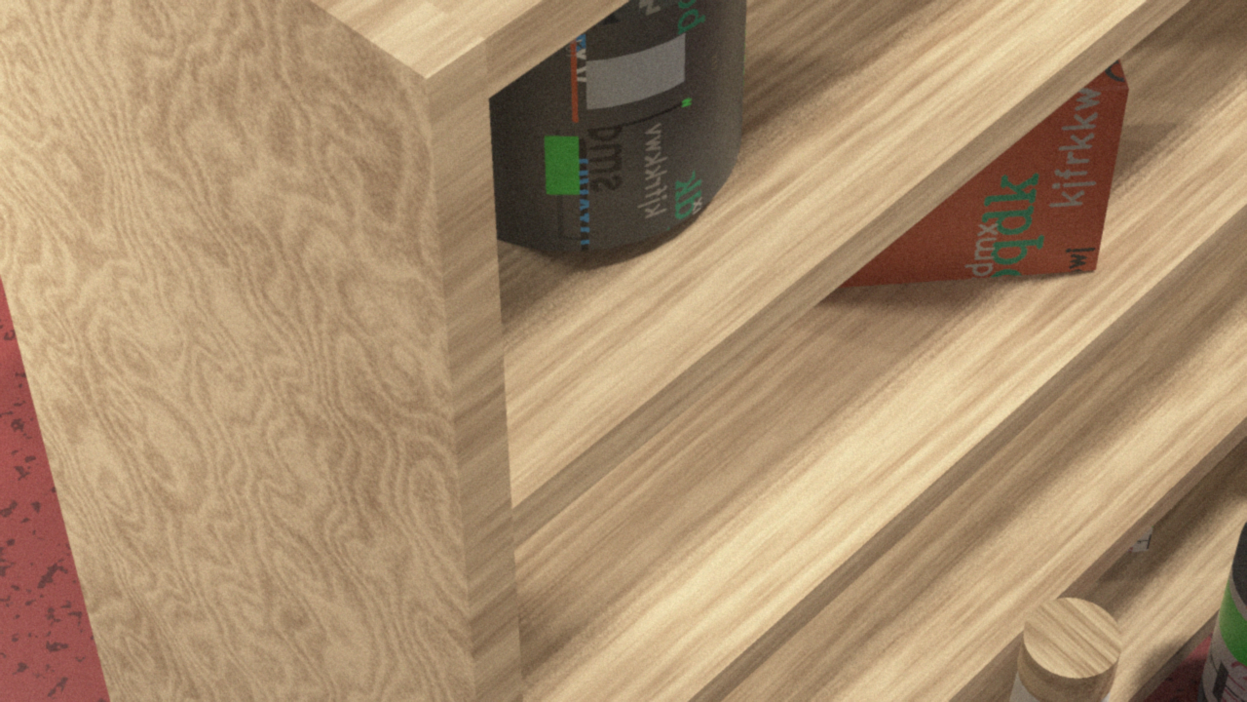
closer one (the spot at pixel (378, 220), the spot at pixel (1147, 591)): the spot at pixel (378, 220)
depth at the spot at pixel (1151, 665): 107.2 cm
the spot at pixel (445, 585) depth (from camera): 60.7 cm
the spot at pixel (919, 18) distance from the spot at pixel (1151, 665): 44.4 cm
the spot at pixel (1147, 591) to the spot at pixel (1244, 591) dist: 9.8 cm
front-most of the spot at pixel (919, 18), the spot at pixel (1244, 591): the spot at pixel (919, 18)
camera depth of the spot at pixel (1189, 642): 108.3 cm
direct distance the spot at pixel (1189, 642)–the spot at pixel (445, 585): 55.0 cm
